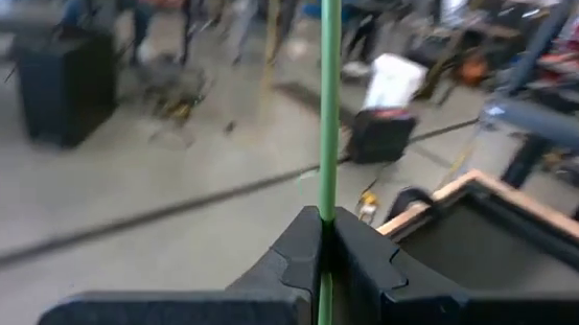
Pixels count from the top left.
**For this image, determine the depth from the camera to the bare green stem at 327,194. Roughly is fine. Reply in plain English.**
By my estimate, the bare green stem at 327,194 is 0.1 metres from the camera.

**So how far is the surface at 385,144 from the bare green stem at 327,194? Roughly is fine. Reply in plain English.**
The surface at 385,144 and the bare green stem at 327,194 are 2.5 metres apart.

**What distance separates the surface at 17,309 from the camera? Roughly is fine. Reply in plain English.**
From where the picture was taken, the surface at 17,309 is about 1.1 metres away.

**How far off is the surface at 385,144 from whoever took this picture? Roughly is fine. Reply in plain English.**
The z-distance from the camera to the surface at 385,144 is 2.5 metres.

